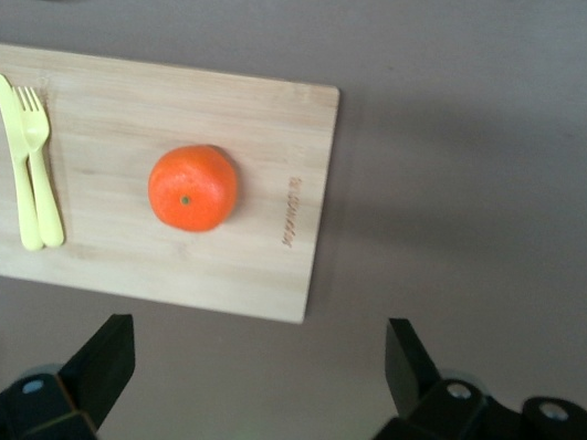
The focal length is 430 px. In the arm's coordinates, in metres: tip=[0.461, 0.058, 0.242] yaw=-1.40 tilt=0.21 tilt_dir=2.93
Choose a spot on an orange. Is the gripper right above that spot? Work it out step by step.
Orange: pixel (191, 179)
Where the gripper would land: (296, 175)
Offset right in the image ≈ -0.080 m
Offset up in the image ≈ 0.012 m
Image right, in the arm's axes = (cos(yaw), sin(yaw)) = (cos(-1.40), sin(-1.40)) = (0.170, -0.985)
Image up, in the arm's axes = (-sin(yaw), cos(yaw)) = (0.985, 0.170)
Move = offset right * image right + offset up * image up = -0.080 * (0.170, -0.985) + 0.012 * (0.985, 0.170) = (-0.002, 0.081) m
Goal = tip + move = (0.461, 0.058) + (-0.002, 0.081) = (0.459, 0.139) m
Length of the move = sqrt((-0.002)^2 + 0.081^2) = 0.081 m
Lined up (within 0.02 m)? 0.081 >= 0.02, so no
